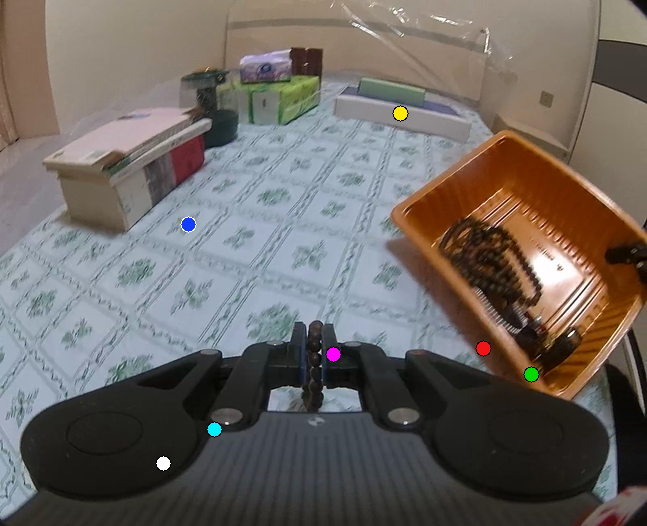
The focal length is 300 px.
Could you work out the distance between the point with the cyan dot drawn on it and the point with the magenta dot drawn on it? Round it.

Around 6 cm.

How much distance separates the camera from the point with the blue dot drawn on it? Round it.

About 36 cm from the camera.

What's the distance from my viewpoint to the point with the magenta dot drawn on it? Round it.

Somewhere near 10 cm.

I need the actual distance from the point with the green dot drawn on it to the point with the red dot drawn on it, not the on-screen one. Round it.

My estimate is 6 cm.

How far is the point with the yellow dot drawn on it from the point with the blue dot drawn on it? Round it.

Around 58 cm, point to point.

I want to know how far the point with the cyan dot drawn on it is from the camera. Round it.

The camera is 6 cm from the point with the cyan dot drawn on it.

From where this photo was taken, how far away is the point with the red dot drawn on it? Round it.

24 cm from the camera.

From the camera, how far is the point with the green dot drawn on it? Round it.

I'd say 18 cm.

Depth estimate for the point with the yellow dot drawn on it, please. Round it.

67 cm or so.

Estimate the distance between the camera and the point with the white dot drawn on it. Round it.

It's 4 cm away.

